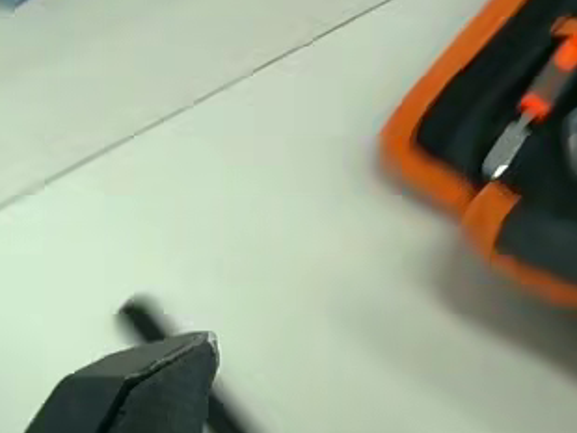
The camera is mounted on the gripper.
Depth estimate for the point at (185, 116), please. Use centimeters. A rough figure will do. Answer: Somewhere near 26 centimeters.
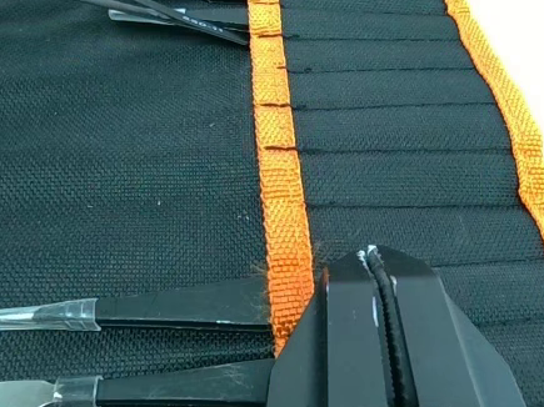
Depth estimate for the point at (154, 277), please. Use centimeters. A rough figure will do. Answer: Somewhere near 11 centimeters.
